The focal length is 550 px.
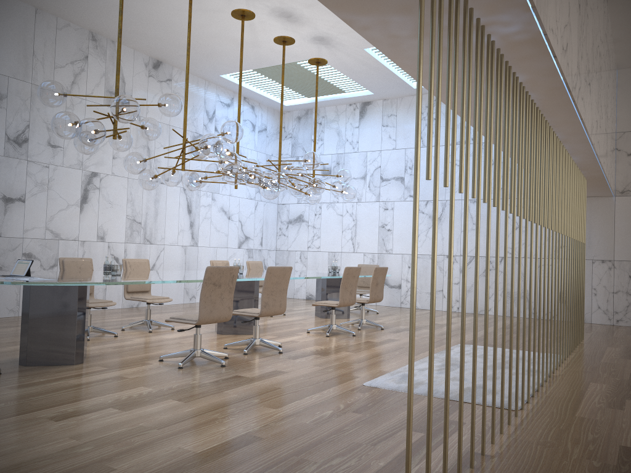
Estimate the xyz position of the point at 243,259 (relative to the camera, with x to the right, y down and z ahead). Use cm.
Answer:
(-179, 57, 1352)

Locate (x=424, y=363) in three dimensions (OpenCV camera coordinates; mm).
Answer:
(1174, 1359, 5864)

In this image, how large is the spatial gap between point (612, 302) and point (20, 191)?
35.4ft

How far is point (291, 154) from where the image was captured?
1461cm

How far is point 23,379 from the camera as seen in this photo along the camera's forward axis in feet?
15.1

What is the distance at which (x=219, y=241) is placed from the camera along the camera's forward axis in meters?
12.8

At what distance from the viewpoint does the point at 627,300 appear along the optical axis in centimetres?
1043

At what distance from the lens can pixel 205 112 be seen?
1230 centimetres

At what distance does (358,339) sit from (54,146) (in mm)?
6019

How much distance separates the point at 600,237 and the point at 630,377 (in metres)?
5.85

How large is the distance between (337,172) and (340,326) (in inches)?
120

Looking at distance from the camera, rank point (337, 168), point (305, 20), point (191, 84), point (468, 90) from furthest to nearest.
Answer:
point (337, 168) → point (191, 84) → point (305, 20) → point (468, 90)

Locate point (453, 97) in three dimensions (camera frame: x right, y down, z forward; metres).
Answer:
(0.67, -0.67, 2.63)

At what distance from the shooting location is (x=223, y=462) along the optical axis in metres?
2.94

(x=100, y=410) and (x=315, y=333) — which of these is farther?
(x=315, y=333)

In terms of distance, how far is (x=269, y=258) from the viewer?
14468mm

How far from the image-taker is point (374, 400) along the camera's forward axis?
170 inches

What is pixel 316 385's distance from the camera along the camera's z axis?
4.74 m

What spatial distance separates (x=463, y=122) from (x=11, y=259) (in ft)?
26.5

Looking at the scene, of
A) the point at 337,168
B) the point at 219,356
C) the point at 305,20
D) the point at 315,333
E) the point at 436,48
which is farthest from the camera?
the point at 337,168

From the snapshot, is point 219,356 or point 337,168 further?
point 337,168

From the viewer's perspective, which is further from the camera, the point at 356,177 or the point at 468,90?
the point at 356,177

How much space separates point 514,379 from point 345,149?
30.7 ft
